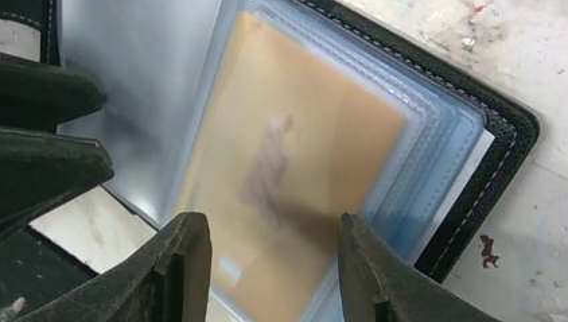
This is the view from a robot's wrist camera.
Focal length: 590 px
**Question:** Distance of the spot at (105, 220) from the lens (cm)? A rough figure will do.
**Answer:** That's 23 centimeters.

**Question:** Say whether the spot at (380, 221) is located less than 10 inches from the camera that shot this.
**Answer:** Yes

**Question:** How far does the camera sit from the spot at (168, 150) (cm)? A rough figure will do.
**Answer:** Depth: 19 centimeters.

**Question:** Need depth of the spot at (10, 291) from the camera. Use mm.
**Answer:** I'd estimate 293 millimeters.

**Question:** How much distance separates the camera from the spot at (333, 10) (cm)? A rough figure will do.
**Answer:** I'd estimate 15 centimeters.

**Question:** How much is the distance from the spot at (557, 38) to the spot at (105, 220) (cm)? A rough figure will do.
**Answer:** Around 18 centimeters, point to point.

